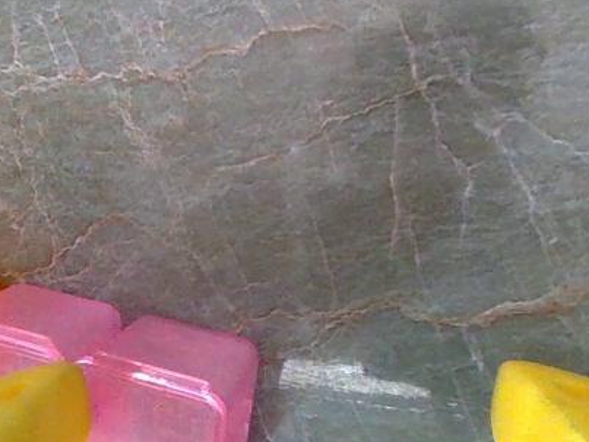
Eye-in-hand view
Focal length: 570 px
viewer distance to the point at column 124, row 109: 10.7 centimetres
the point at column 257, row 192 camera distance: 10.4 centimetres
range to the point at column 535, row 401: 8.2 centimetres
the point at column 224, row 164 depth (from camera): 10.5 centimetres
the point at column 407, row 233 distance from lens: 10.0 centimetres
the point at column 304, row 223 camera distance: 10.4 centimetres
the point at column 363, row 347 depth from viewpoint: 10.7 centimetres
